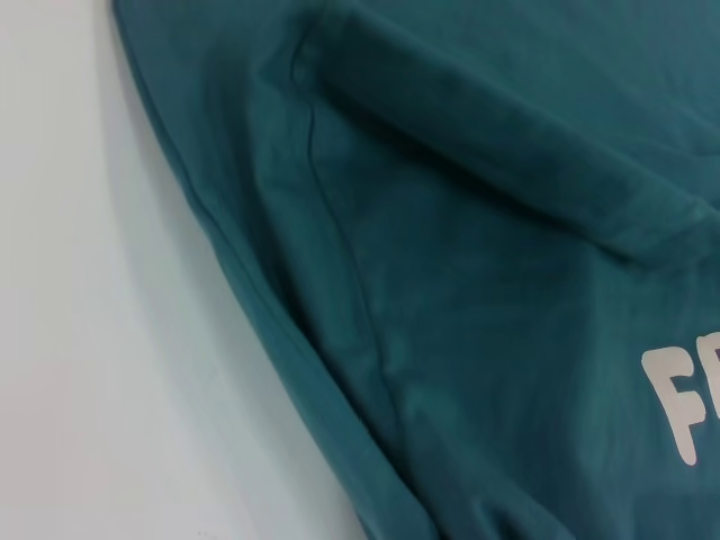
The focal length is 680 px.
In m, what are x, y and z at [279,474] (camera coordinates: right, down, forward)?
(-0.022, 0.061, 0.208)

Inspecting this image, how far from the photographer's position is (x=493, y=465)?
22.9 cm

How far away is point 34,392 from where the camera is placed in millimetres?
191

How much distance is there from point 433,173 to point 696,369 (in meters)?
0.141

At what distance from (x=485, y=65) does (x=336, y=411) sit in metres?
0.194

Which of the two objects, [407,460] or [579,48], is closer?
[407,460]

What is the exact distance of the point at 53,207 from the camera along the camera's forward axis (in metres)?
0.215

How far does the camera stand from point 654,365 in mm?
283

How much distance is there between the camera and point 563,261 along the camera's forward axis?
0.282 meters

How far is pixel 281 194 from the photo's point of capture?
236mm

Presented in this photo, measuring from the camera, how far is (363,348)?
0.747 feet

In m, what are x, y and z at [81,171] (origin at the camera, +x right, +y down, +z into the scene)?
(-0.088, -0.033, 0.225)

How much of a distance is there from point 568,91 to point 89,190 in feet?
0.782

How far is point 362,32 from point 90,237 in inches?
4.30

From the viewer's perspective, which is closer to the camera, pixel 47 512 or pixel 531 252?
pixel 47 512

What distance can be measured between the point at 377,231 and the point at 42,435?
0.415ft

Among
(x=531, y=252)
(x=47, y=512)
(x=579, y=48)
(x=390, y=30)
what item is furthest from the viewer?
(x=579, y=48)

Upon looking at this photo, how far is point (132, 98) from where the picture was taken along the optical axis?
0.802ft

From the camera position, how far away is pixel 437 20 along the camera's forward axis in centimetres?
32.9

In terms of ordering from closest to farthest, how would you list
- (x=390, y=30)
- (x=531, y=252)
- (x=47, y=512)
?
(x=47, y=512) < (x=390, y=30) < (x=531, y=252)

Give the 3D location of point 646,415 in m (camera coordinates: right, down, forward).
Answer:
(0.114, 0.055, 0.269)

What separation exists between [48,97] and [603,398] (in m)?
0.224

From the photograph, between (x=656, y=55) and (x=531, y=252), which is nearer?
(x=531, y=252)
